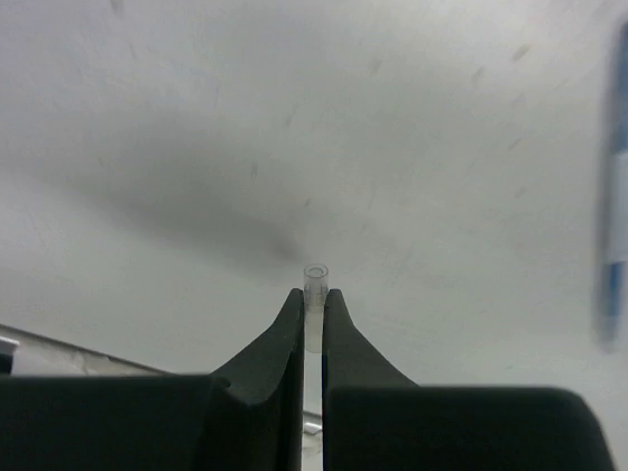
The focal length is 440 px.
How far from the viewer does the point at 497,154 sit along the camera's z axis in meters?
0.16

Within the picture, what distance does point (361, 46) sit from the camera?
0.14 meters

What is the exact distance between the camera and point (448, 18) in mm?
141

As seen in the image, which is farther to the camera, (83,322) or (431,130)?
(83,322)

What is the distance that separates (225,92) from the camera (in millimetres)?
152

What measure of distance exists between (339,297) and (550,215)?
0.09m

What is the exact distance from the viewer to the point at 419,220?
17.1 cm

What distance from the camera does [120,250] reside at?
178mm

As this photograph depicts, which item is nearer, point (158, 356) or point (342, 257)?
point (342, 257)

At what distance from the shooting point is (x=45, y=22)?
0.473 ft

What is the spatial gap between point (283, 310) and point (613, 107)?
0.14m

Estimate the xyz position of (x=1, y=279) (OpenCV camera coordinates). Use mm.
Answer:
(-128, 18, 184)

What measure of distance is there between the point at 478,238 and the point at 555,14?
3.22 inches

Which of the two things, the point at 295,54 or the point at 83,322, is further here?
the point at 83,322

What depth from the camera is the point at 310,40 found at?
0.14 m

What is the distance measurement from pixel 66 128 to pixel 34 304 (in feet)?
0.26

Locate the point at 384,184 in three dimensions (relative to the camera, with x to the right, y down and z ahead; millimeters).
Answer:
(27, -19, 165)
